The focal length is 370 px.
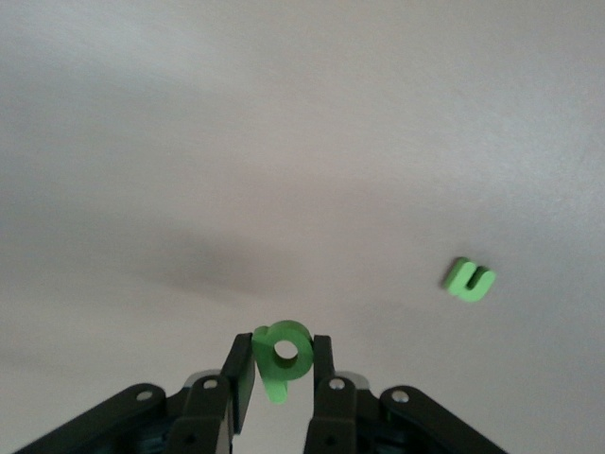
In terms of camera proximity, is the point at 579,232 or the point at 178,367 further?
the point at 178,367

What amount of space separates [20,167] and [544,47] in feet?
1.02

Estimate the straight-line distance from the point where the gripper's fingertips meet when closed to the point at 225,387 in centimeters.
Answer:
5.1

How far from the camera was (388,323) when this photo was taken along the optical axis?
0.802ft

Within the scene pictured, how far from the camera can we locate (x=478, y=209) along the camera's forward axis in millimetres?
223

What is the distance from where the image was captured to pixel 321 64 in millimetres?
203

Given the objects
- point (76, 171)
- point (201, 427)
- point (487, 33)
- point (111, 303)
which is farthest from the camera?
point (111, 303)

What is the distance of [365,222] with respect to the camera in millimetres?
226

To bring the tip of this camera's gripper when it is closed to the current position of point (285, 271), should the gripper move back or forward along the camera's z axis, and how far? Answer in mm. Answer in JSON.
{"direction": "forward", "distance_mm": 72}

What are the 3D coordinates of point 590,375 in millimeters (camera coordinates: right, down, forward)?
(198, 100, 252)

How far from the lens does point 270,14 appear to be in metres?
0.20

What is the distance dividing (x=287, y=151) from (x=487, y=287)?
149 mm

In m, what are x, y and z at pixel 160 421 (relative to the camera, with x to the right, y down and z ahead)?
(-0.043, 0.056, 0.107)

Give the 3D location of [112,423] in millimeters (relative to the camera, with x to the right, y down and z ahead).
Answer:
(-51, 51, 97)

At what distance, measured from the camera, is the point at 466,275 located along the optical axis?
22.6 cm

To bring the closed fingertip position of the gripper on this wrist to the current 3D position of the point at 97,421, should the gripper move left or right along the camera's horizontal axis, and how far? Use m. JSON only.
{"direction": "left", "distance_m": 0.046}

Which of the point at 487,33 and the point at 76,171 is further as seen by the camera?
the point at 76,171

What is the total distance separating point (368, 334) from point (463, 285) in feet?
0.23

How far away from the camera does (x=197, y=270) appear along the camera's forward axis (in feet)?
0.78

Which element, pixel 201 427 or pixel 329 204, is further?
pixel 329 204

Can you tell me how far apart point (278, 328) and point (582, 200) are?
0.20 metres

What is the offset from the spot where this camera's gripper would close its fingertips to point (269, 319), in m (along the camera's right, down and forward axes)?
(-0.014, -0.003, 0.081)

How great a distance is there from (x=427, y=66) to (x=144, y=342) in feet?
0.82

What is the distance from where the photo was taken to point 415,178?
0.22 meters

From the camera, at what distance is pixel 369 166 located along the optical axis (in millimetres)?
217

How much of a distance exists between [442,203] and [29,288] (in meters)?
0.27

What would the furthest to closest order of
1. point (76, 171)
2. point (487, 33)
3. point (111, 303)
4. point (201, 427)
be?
1. point (111, 303)
2. point (76, 171)
3. point (487, 33)
4. point (201, 427)
